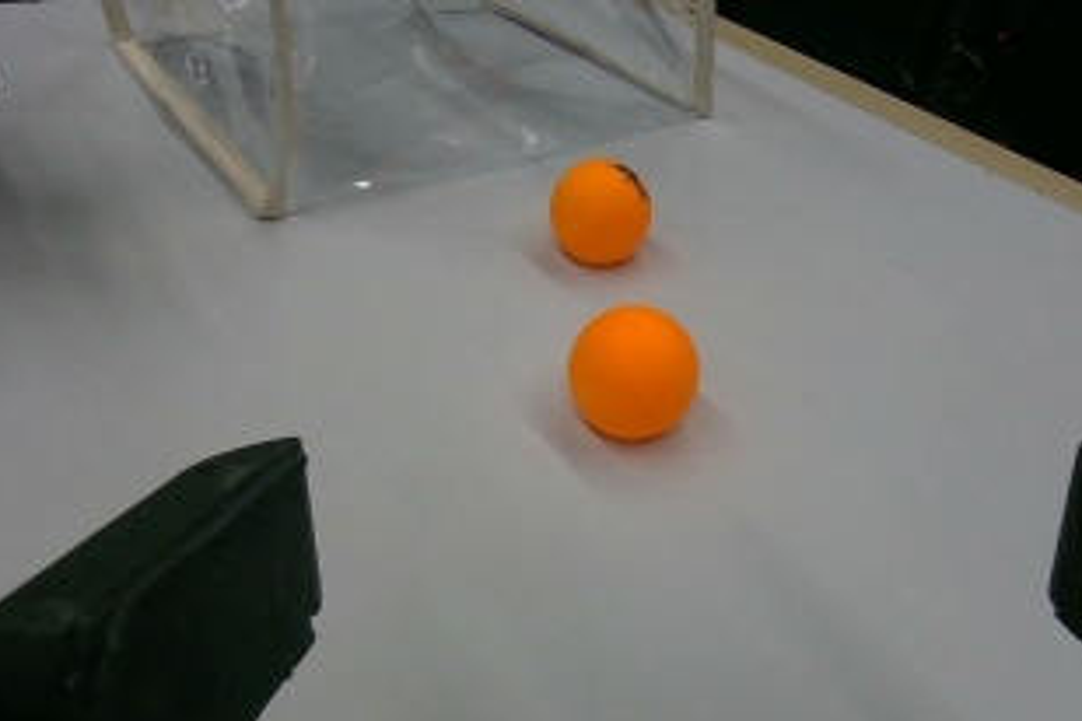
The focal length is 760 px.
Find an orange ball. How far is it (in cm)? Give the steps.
Position in the image: (632, 358)
Opposite edges: (587, 419), (679, 327)
Size in pixels = sqrt((679 - 587)**2 + (419 - 327)**2) = 130 px
Physical size ~ 3.8 cm
Distance = focal length * physical size / size in pixels = 760 * 3.8 / 130 = 22.2 cm
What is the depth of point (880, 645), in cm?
19.4
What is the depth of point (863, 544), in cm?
21.7
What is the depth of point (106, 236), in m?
0.282
